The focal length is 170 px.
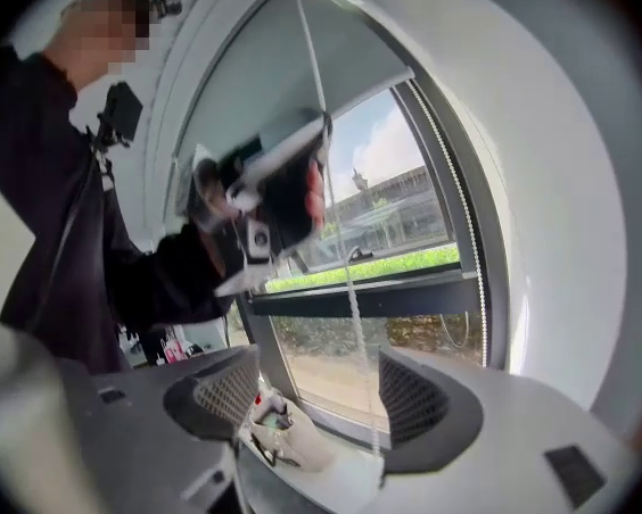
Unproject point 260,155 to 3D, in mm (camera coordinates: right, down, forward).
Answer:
(-48, -82, 123)

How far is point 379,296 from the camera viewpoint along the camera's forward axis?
384mm

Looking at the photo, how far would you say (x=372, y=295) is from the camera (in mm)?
394

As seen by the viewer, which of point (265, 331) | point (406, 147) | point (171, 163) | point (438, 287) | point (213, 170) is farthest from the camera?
point (171, 163)

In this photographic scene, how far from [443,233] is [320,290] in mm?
492

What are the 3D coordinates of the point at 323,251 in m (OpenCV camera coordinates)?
(0.015, -0.027, 0.888)

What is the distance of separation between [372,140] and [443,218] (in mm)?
373

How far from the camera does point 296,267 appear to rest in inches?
40.96

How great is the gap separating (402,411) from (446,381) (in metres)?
0.035

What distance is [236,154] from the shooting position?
0.129m

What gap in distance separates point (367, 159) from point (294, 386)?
3.659 feet

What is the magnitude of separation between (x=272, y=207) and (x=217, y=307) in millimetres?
140

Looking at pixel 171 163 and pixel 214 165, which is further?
pixel 171 163

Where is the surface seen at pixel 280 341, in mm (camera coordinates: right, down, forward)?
(-203, 426, 793)

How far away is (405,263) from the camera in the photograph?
0.667 m

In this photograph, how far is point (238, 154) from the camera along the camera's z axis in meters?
0.128

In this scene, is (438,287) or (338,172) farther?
(338,172)

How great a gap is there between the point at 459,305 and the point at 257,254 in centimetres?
37.0

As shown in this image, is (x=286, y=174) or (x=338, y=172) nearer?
(x=286, y=174)

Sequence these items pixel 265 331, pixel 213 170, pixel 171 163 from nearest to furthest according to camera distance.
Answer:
pixel 213 170
pixel 265 331
pixel 171 163

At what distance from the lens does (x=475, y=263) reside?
9.92 inches

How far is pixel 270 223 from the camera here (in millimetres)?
187

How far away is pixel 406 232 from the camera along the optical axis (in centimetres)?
63.4
